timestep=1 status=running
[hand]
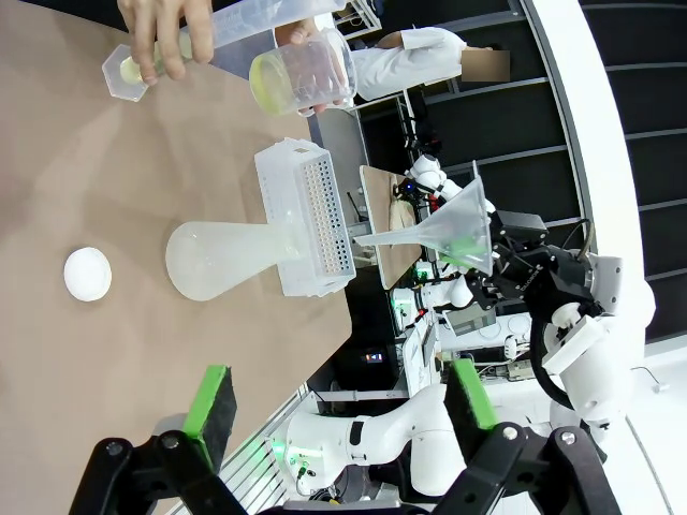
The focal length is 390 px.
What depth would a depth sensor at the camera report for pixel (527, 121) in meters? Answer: 4.13 meters.
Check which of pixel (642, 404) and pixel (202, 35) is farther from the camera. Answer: Pixel (642, 404).
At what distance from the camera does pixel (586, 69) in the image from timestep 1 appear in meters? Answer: 3.53 meters.
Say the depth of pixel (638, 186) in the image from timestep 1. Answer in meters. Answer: 3.57 meters.
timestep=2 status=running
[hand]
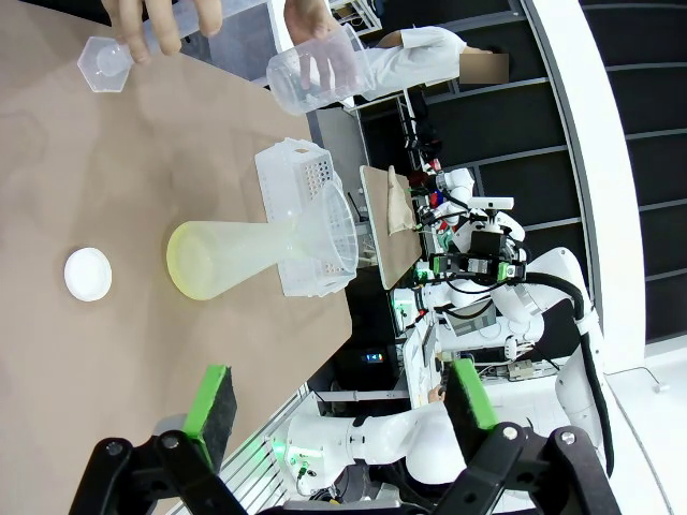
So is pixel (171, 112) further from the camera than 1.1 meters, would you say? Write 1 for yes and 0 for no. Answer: 0
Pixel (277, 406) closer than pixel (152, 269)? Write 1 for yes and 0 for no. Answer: 0
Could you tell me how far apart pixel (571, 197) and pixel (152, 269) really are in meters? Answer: 4.79 meters.
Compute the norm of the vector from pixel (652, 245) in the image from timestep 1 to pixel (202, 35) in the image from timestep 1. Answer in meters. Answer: 5.09 meters.
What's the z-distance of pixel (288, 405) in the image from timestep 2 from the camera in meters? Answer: 0.87 meters.
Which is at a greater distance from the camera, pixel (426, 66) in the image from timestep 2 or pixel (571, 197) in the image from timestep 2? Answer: Pixel (571, 197) in the image from timestep 2.
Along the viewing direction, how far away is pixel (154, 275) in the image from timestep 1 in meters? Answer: 0.42 meters.
